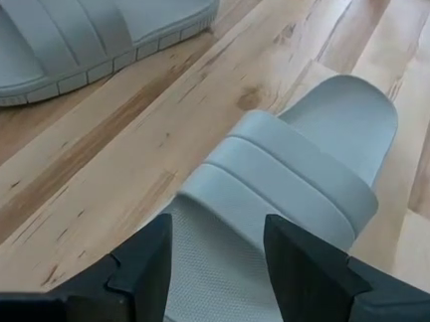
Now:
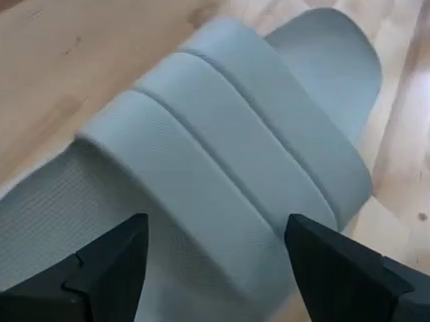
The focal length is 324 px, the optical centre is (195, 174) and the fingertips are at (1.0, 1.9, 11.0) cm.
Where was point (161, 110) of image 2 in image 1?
[224, 173]
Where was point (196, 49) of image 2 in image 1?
[239, 133]
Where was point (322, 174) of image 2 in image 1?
[338, 197]
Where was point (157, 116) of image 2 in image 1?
[220, 175]
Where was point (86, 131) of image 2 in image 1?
[183, 188]
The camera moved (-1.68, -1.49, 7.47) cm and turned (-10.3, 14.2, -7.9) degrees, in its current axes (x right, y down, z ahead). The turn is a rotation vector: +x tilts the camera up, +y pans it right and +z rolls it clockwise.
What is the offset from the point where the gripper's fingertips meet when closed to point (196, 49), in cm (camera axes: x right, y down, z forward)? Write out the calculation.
Same point in image 1: (239, 133)
Lens distortion: small
With the camera's turn undone = (239, 133) rotated by (10.3, -14.2, 7.9) degrees = (168, 73)
Shift in x = 168 − 196 = -28 px
Pixels from centre = 168 − 195 = -27 px
Depth = (focal length × move right − pixels from centre × move ahead) ÷ shift = (324 × (-1.68) − (-27) × 7.47) ÷ (-28) = (-544.32 − (-201.69)) ÷ (-28) = -342.63 ÷ (-28) = 12.2 cm
Right of the camera = (x − centre x) × depth ÷ focal length = (196 − 195) × 12.2 ÷ 324 = 0.0 cm
Down from the camera = (y − centre y) × depth ÷ focal length = (49 − 174) × 12.2 ÷ 324 = -4.7 cm
From the fingertips = (right, down, depth) − fingertips = (0.0, -4.7, 12.2) − (1.0, 1.9, 11.0) = (-1.0, -6.6, 1.2) cm
Between the fingers? no
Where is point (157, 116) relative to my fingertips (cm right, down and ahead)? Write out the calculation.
Same point in image 1: (220, 175)
Lens distortion: small, but the parallax is too slight for a reliable depth
Depth by eye ≈ 10.2 cm
Right of the camera = (x − centre x) × depth ÷ focal length = (157 − 195) × 10.2 ÷ 324 = -1.2 cm
Down from the camera = (y − centre y) × depth ÷ focal length = (116 − 174) × 10.2 ÷ 324 = -1.8 cm
From the fingertips = (right, down, depth) − fingertips = (-1.2, -1.8, 10.2) − (1.0, 1.9, 11.0) = (-2.2, -3.7, -0.8) cm
Between the fingers? no
